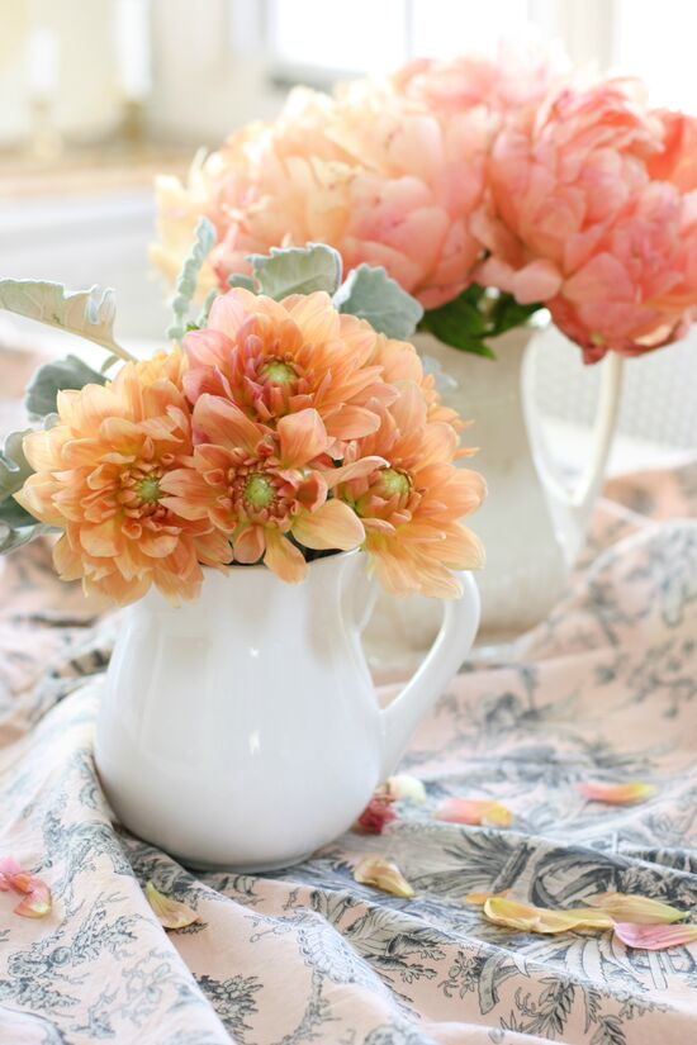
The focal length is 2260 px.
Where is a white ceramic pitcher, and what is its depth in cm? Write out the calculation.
Position in the image: (259, 712)
Endpoints: (107, 792), (475, 594)
Span in the image = √((475 - 107)² + (792 - 594)²) = 418 px
Actual span ≈ 16.8 cm
Distance from the camera = focal length × actual span / span in the image = 2260 × 16.8 / 418 = 90.8 cm
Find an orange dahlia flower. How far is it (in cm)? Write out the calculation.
Position in the image: (119, 485)
Endpoints: (107, 386), (134, 599)
Span in the image = √((134 - 107)² + (599 - 386)²) = 215 px
Actual span ≈ 7.9 cm
Distance from the camera = focal length × actual span / span in the image = 2260 × 7.9 / 215 = 83.0 cm
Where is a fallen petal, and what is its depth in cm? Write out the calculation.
Position in the image: (543, 917)
Endpoints: (484, 911), (612, 924)
Span in the image = √((612 - 484)² + (924 - 911)²) = 129 px
Actual span ≈ 5.1 cm
Distance from the camera = focal length × actual span / span in the image = 2260 × 5.1 / 129 = 89.3 cm
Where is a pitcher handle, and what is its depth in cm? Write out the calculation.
Position in the image: (431, 674)
Endpoints: (380, 778), (477, 588)
Span in the image = √((477 - 380)² + (778 - 588)²) = 213 px
Actual span ≈ 8.9 cm
Distance from the camera = focal length × actual span / span in the image = 2260 × 8.9 / 213 = 94.4 cm
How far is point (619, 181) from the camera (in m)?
1.02
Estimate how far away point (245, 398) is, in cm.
83.5
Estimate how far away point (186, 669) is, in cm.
89.8
